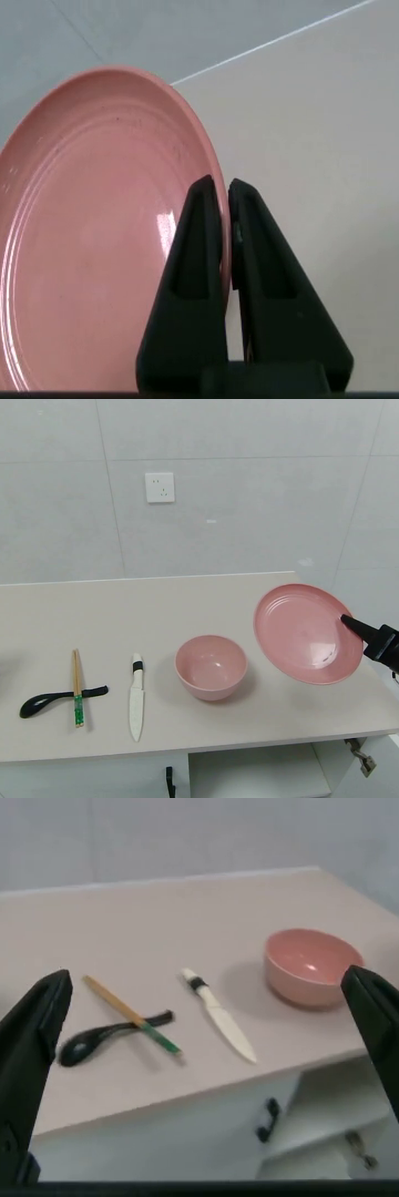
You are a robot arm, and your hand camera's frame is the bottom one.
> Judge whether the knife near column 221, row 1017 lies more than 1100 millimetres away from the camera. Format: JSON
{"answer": false}
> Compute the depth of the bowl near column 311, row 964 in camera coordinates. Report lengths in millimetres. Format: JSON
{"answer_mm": 619}
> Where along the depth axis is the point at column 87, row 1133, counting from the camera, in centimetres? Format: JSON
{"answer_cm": 41.4}
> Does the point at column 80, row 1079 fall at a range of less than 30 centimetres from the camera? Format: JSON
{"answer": false}
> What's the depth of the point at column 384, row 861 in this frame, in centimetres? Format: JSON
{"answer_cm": 114.7}
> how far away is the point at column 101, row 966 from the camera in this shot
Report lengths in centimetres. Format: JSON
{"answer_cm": 60.7}
